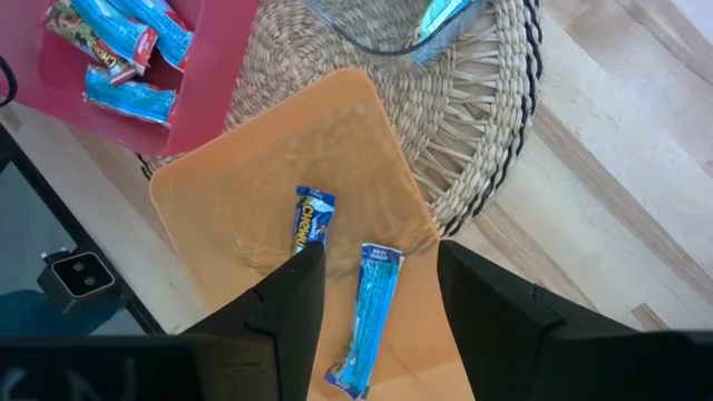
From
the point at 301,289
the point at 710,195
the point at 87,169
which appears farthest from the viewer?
the point at 87,169

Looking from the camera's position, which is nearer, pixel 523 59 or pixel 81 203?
pixel 523 59

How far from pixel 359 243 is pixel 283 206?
0.245 ft

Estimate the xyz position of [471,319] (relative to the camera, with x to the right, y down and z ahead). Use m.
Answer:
(0.027, 0.028, 0.084)

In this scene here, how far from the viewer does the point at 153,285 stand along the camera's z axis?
1.215 feet

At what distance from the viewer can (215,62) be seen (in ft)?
0.93

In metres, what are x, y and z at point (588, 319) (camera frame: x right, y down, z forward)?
(0.042, 0.021, 0.064)

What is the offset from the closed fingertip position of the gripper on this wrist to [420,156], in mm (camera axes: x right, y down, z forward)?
(43, -52, 183)

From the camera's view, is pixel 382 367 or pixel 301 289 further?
pixel 382 367

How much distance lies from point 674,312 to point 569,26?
0.22 metres

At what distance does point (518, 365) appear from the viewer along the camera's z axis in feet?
0.22

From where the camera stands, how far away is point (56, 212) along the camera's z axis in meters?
0.39

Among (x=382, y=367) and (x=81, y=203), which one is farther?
(x=81, y=203)

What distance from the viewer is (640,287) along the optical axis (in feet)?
0.88

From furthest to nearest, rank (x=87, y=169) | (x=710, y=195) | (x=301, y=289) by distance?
1. (x=87, y=169)
2. (x=710, y=195)
3. (x=301, y=289)

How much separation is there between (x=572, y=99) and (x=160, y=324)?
428 millimetres

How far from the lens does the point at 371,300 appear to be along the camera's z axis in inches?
11.40

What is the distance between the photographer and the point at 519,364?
6.6cm

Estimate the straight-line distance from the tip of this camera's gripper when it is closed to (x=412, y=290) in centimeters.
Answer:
20.7

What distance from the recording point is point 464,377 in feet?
0.99

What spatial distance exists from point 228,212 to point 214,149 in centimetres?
8.9

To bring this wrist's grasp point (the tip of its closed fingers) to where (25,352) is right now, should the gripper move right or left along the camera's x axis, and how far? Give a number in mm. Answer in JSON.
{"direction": "left", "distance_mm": 41}

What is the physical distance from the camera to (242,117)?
1.061ft

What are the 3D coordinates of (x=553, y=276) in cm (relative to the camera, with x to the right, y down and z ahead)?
(15.5, 6.1, 28.0)

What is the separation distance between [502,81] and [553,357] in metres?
0.26

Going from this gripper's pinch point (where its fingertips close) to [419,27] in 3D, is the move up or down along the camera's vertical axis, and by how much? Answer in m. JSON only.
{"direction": "up", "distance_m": 0.137}

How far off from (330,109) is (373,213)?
9.2 centimetres
